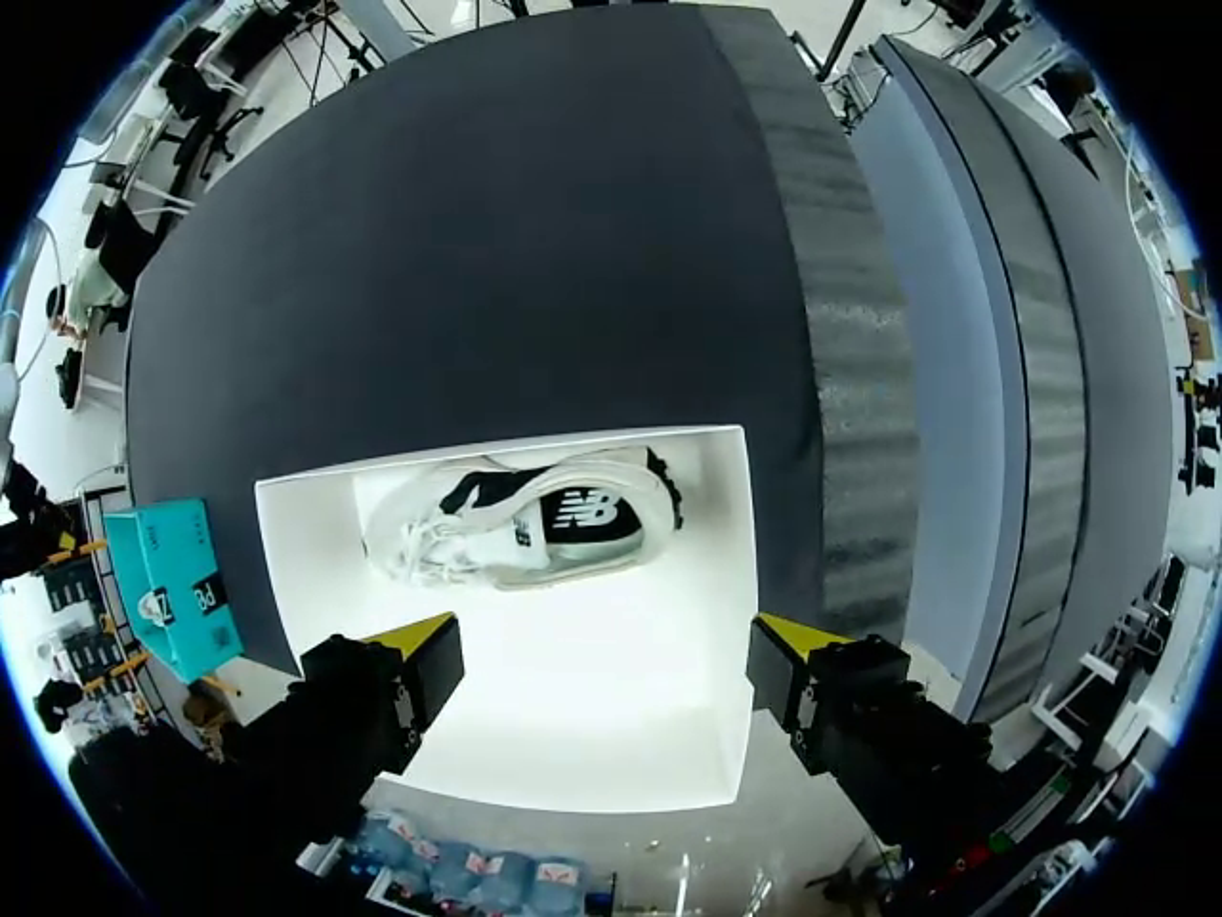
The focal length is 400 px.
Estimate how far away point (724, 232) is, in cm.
32.7
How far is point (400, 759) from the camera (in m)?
0.062
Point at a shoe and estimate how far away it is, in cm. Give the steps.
Location: (482, 520)
Endpoints: (519, 470), (527, 586)
Apparent span = √((527 − 519)² + (586 − 470)²) = 116 px
Physical span ≈ 8.8 cm
Distance from the camera = focal length × physical span ÷ apparent span = 400 × 8.8 ÷ 116 = 30.3 cm
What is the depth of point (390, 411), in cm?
37.3
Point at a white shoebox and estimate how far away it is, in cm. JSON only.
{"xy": [600, 698], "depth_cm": 37.9}
